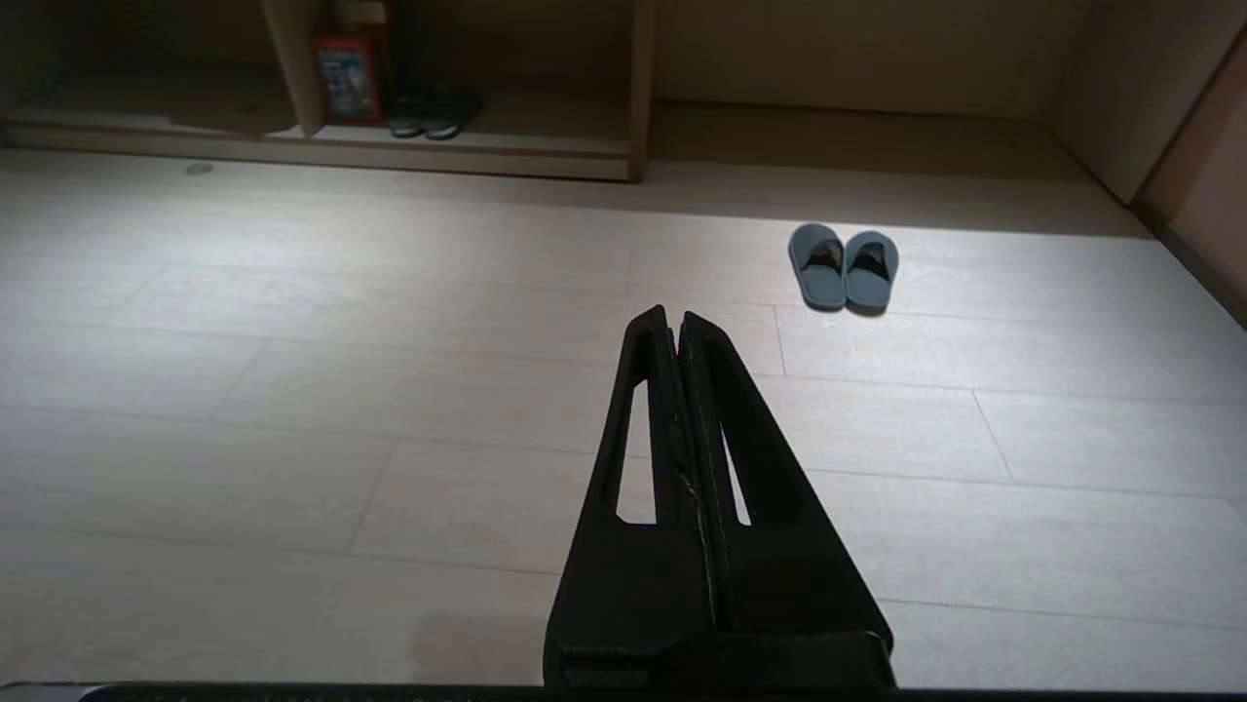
How far should the jaws open to grab the slipper at pixel (815, 250)? Roughly is fine. Tell me briefly.
Answer:
Maybe 0.1 m.
